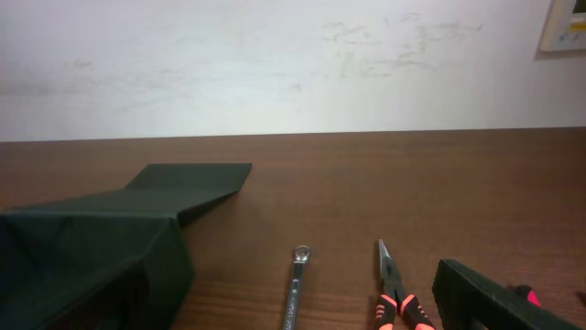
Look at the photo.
**How far should the hand move laterally to line up with the pliers? In m, please. Leave out the unit. Use signs: + is right.**
0.09

**Along the approach direction, how far must the gripper still advance to reach the pliers? In m, please. Leave out the unit.**
0.11

**To aim the TCP right at the pliers, is that up or down in the image?**
down

